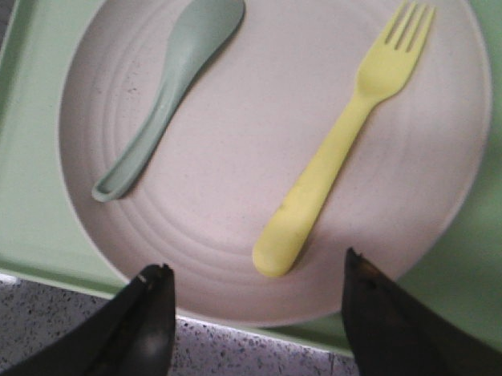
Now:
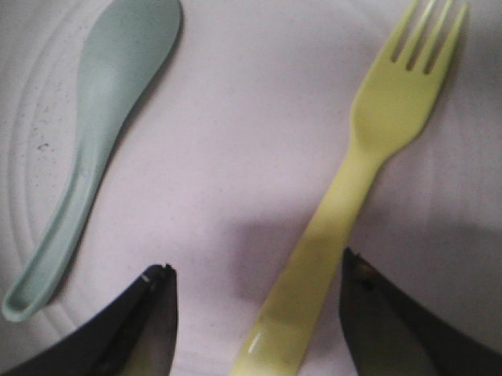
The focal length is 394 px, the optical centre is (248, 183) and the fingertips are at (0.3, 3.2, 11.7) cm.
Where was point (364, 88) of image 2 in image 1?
[366, 60]
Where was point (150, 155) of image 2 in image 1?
[210, 99]
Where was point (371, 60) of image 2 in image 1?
[372, 43]
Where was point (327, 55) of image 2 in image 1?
[342, 39]
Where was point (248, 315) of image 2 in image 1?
[270, 210]
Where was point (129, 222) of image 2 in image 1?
[190, 143]
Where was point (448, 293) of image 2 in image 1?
[414, 195]
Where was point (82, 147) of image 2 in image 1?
[163, 89]
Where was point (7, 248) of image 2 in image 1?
[97, 155]
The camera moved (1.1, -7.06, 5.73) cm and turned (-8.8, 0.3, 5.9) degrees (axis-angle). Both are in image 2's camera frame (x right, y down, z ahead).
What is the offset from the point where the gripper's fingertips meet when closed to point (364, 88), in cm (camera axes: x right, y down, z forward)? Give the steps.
In image 1: (366, 60)
Lens distortion: small
With the camera's turn undone = (366, 60) rotated by (8.8, -0.3, -5.9) degrees = (354, -22)
Disparity in y = -22 - 88 = -110 px
Pixels from centre = -22 - 183 = -205 px
Depth = (focal length * move down - pixels from centre * move ahead) / disparity = (394 * (-7.06) - (-205) * 5.73) / (-110) = (-2781.64 - (-1174.65)) / (-110) = -1606.99 / (-110) = 14.6 cm
Right of the camera = (x - centre x) * depth / focal length = (364 - 248) * 14.6 / 394 = 4.3 cm
Down from the camera = (y - centre y) * depth / focal length = (88 - 183) * 14.6 / 394 = -3.5 cm
From the fingertips = (right, down, depth) - fingertips = (4.3, -3.5, 14.6) - (0.3, 3.2, 11.7) = (4.0, -6.7, 2.9) cm
Is that point where the fingertips would close? no
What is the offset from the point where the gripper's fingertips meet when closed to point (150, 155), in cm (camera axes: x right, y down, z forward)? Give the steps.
In image 1: (210, 99)
Lens distortion: small
With the camera's turn undone = (210, 99) rotated by (8.8, -0.3, -5.9) degrees = (194, 38)
Disparity in y = 38 - 155 = -117 px
Pixels from centre = 38 - 183 = -145 px
Depth = (focal length * move down - pixels from centre * move ahead) / disparity = (394 * (-7.06) - (-145) * 5.73) / (-117) = (-2781.64 - (-830.85)) / (-117) = -1950.79 / (-117) = 16.7 cm
Right of the camera = (x - centre x) * depth / focal length = (150 - 248) * 16.7 / 394 = -4.2 cm
Down from the camera = (y - centre y) * depth / focal length = (155 - 183) * 16.7 / 394 = -1.2 cm
From the fingertips = (right, down, depth) - fingertips = (-4.2, -1.2, 16.7) - (0.3, 3.2, 11.7) = (-4.5, -4.4, 5.0) cm
Is that point where the fingertips would close? no
